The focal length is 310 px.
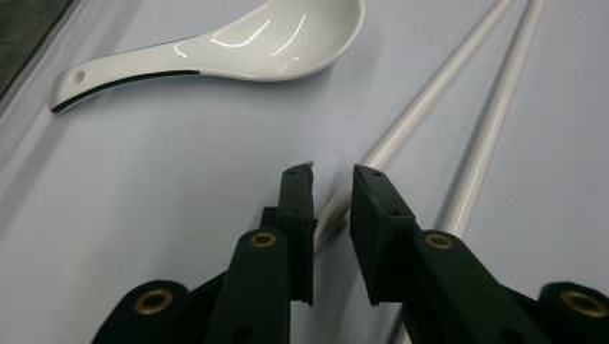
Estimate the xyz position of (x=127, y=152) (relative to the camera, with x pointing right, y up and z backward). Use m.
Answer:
(-0.072, 0.008, -0.127)

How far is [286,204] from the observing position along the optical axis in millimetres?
78

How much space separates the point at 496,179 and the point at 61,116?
18.0cm

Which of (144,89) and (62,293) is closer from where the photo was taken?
(62,293)

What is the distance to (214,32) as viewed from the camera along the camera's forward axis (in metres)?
0.136

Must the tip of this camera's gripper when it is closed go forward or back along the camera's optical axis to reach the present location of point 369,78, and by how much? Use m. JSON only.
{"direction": "forward", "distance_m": 0.020}

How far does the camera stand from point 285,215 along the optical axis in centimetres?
7.4

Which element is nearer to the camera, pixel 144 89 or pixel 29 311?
pixel 29 311

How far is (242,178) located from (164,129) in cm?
4.0

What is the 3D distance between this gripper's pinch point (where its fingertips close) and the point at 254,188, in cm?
3.0

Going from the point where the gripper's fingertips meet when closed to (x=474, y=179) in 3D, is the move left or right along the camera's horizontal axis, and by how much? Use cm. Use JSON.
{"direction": "right", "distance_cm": 5.4}

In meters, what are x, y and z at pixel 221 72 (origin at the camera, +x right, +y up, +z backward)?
(-0.033, 0.040, -0.125)

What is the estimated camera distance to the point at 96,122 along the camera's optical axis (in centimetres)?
13.1

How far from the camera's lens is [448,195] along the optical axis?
0.116m

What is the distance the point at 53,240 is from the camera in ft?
0.383

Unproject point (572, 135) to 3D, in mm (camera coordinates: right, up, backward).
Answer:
(106, 14, -121)

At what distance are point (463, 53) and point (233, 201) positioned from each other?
0.380ft

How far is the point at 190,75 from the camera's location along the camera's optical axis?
5.37 inches

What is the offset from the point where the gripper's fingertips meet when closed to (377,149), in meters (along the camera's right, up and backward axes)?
(0.018, 0.015, -0.010)

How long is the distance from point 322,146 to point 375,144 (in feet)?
0.069

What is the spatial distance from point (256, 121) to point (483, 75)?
98mm

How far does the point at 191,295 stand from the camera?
0.060 m

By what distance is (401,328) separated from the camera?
9.3 cm

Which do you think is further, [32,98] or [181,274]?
[32,98]

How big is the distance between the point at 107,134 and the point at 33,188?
35mm
